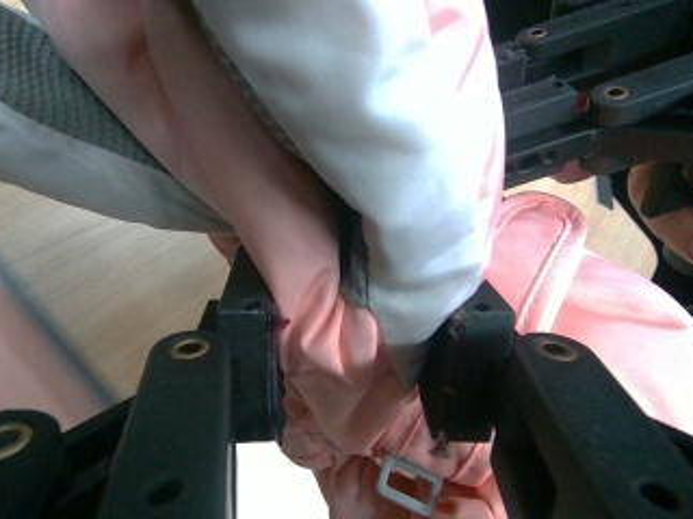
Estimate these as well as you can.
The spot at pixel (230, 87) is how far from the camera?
approx. 2.8 inches
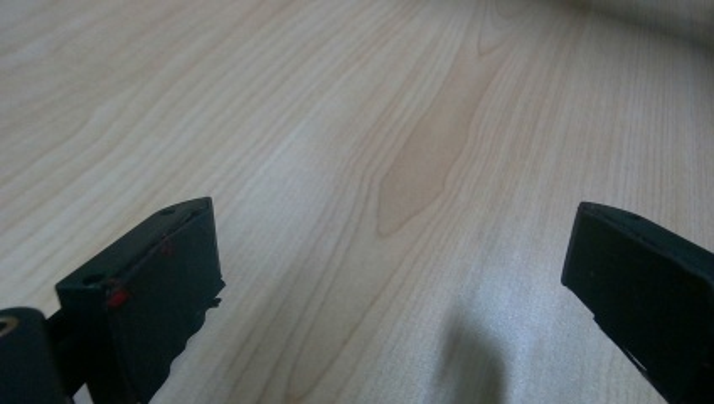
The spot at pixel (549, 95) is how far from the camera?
approx. 7.1 inches
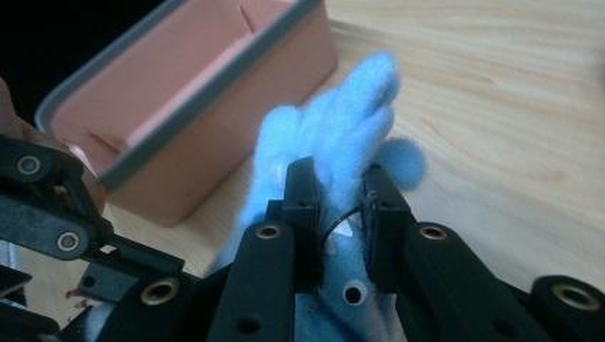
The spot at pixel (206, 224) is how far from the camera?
approx. 10.5 inches
